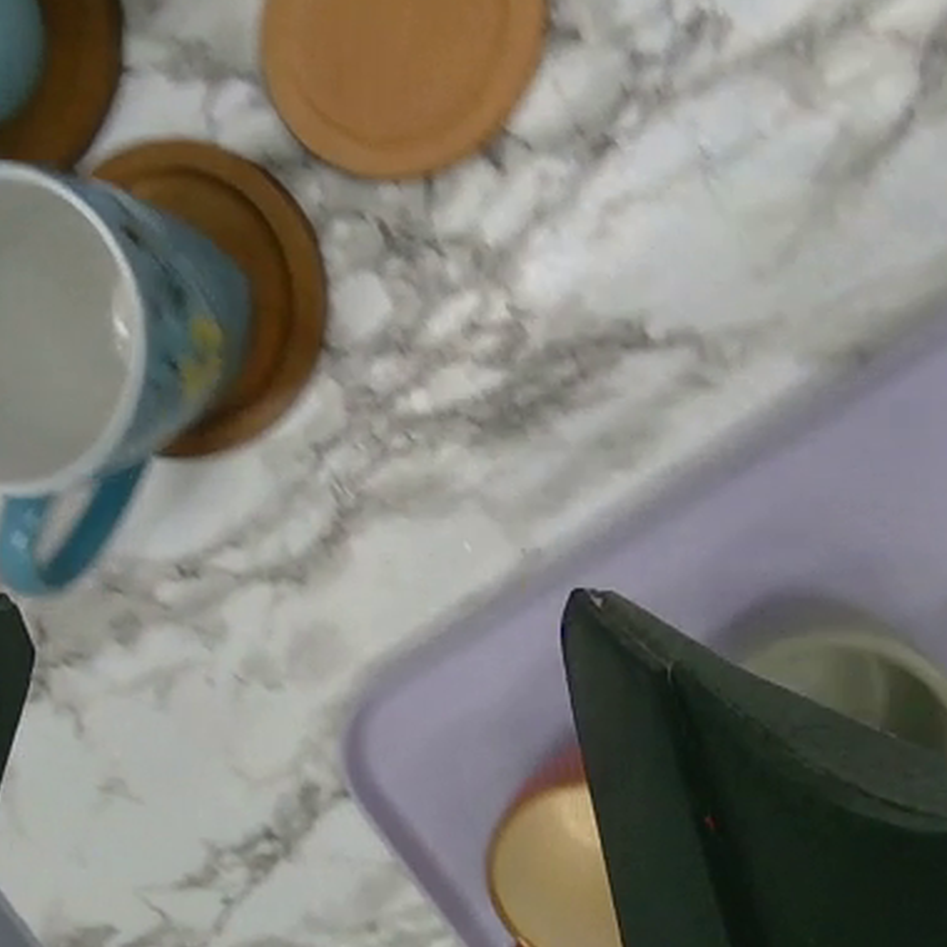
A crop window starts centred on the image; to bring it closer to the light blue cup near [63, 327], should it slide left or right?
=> left
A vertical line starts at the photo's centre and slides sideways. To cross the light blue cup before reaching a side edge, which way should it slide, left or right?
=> left
